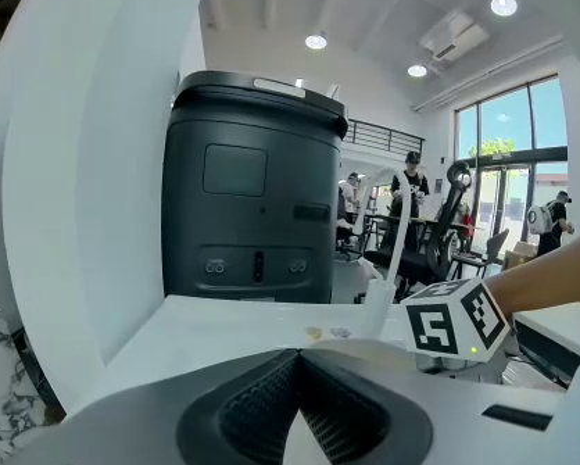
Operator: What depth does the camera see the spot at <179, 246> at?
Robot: It's 50.3 centimetres away.
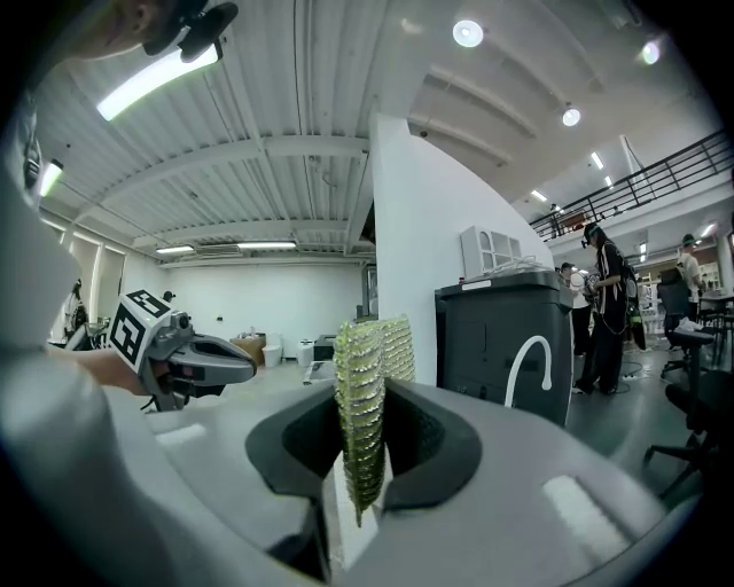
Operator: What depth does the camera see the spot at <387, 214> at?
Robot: It's 83.2 centimetres away.
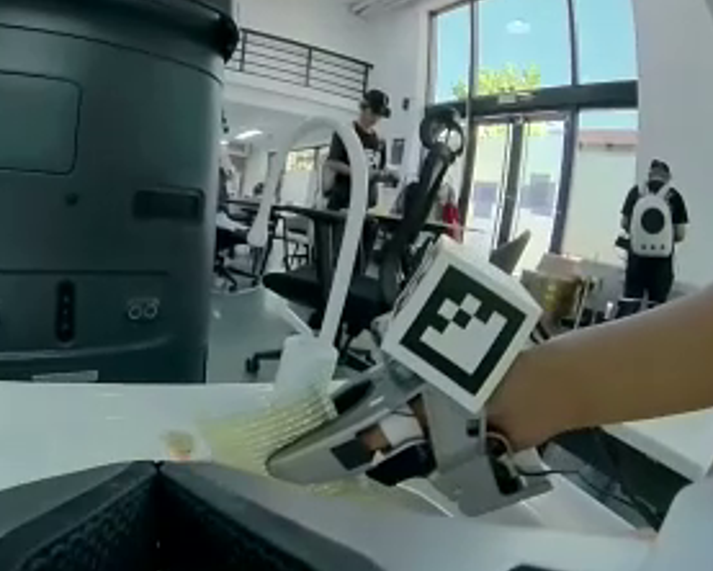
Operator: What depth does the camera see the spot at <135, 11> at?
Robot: It's 37.9 centimetres away.
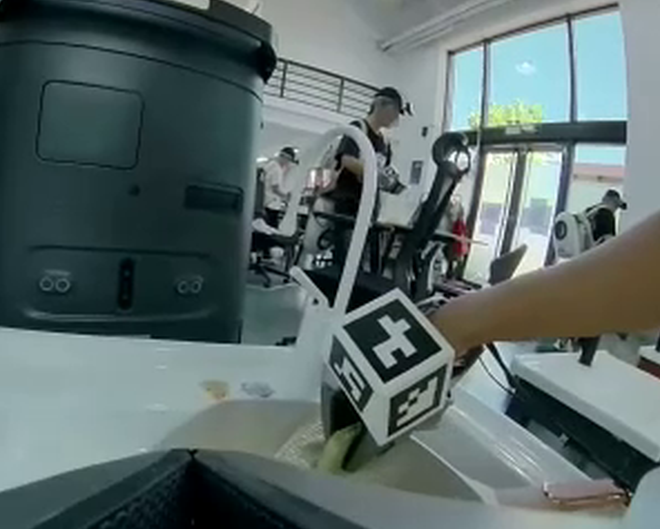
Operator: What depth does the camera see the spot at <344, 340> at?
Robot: It's 23.8 centimetres away.
